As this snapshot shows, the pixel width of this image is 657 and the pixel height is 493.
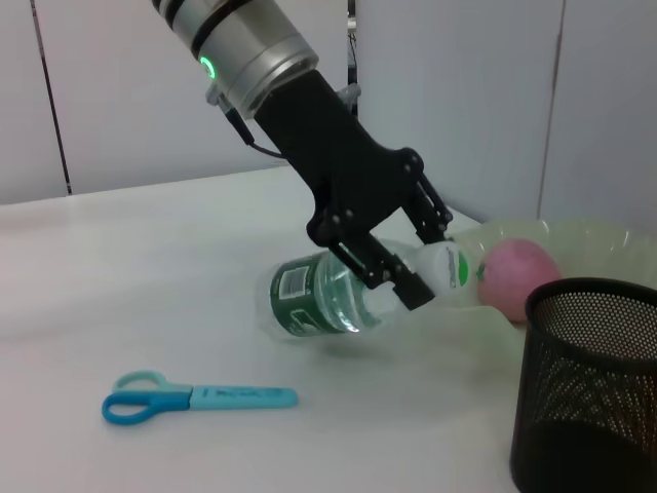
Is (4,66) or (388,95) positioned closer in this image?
(4,66)

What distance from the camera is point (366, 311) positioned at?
372 mm

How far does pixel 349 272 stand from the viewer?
1.212 feet

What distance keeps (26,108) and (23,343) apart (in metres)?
0.398

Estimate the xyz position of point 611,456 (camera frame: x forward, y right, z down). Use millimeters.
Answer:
(294, 129, 98)

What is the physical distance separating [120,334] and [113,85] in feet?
1.389

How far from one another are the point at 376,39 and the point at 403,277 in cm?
56.6

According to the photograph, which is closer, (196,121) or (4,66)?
(4,66)

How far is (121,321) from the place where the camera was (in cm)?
51.1

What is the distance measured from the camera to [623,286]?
33.7 centimetres

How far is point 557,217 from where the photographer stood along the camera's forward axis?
0.601 m

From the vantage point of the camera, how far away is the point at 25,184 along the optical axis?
79.7 centimetres

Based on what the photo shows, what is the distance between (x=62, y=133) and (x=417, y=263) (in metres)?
0.601

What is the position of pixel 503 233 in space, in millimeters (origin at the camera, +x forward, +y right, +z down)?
(536, 144, -12)

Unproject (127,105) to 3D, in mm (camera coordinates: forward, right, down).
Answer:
(812, -269, -185)

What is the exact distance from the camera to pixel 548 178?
1.971 feet

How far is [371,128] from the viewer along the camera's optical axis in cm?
90.3

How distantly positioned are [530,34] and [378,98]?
0.307 meters

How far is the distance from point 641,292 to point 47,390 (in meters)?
0.377

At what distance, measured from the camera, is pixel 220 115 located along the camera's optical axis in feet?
2.836

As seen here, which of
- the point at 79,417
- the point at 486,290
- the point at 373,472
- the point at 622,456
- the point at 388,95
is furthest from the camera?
the point at 388,95

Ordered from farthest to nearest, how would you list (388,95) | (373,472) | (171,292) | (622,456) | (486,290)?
1. (388,95)
2. (171,292)
3. (486,290)
4. (373,472)
5. (622,456)

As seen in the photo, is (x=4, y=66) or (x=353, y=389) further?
(x=4, y=66)
